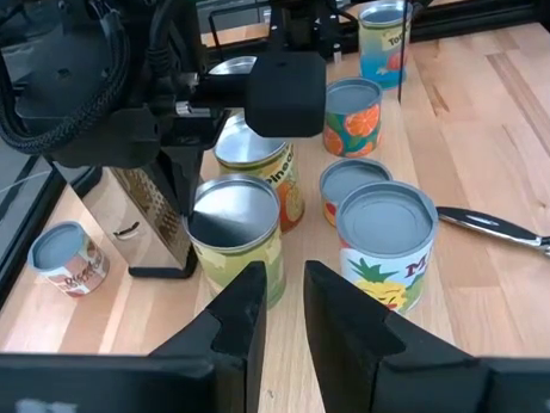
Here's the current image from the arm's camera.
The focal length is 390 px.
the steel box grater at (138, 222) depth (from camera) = 13.8 in
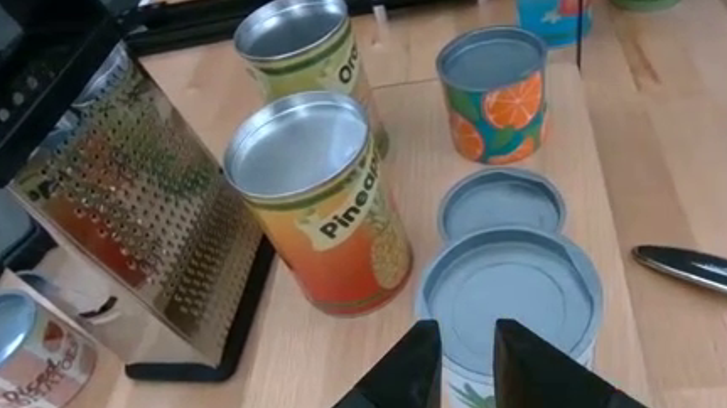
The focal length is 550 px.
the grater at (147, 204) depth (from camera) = 12.0 in
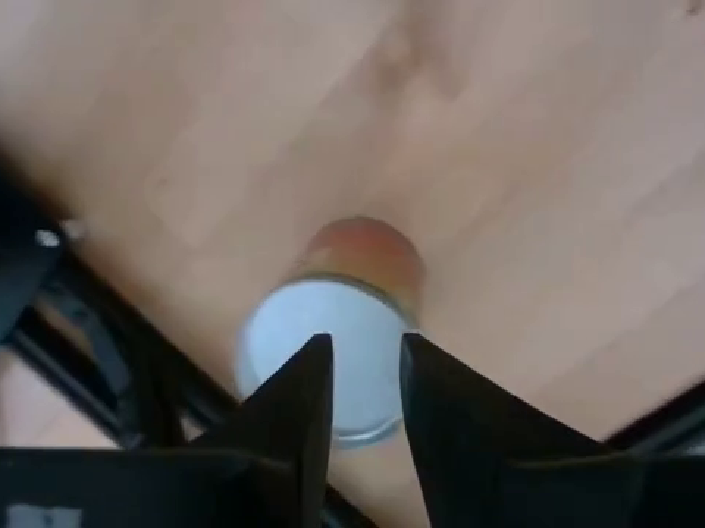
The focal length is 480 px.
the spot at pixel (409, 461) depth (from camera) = 12.0 in
